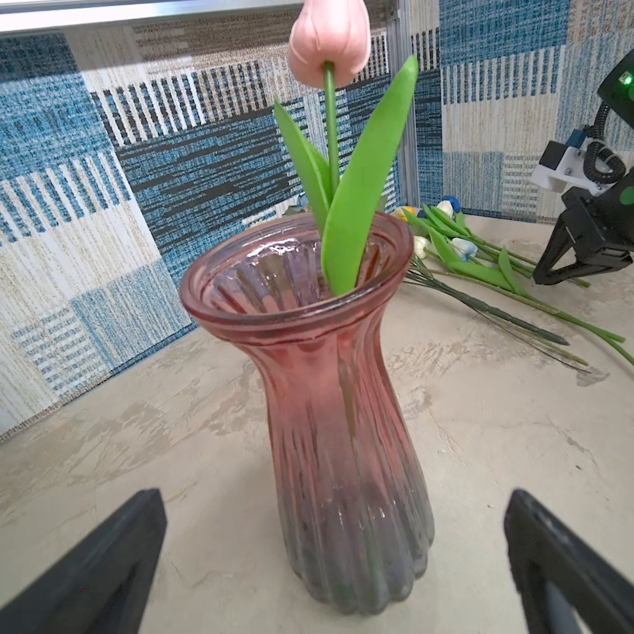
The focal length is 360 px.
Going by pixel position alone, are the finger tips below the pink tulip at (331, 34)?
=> yes
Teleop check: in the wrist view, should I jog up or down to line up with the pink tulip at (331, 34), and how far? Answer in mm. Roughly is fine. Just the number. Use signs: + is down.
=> -117
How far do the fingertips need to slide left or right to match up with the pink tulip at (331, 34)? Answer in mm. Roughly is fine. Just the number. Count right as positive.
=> -1
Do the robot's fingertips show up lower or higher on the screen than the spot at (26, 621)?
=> higher
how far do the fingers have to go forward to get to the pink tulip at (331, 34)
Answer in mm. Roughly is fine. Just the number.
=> 118
